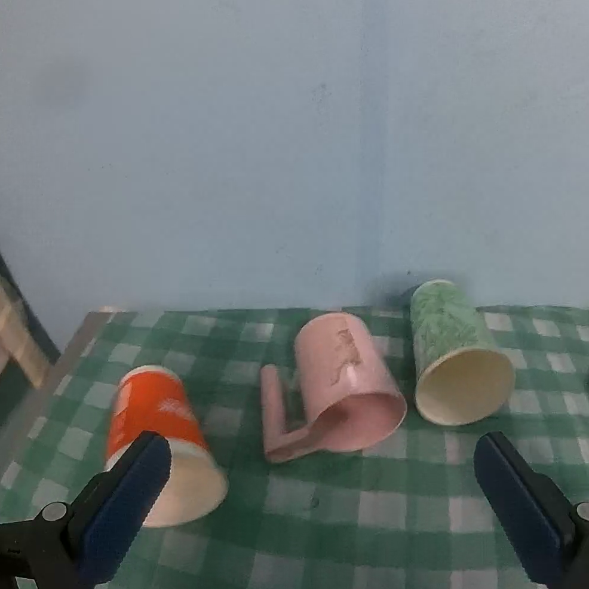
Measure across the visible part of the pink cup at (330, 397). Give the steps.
Real size ~ 11.2 cm
Endpoints: (318, 316), (339, 452)
Size in the image = sqrt((339 - 318)**2 + (452 - 316)**2) = 138 px
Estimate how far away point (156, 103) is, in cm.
27.0
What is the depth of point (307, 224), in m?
0.36
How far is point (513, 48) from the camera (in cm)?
22.4
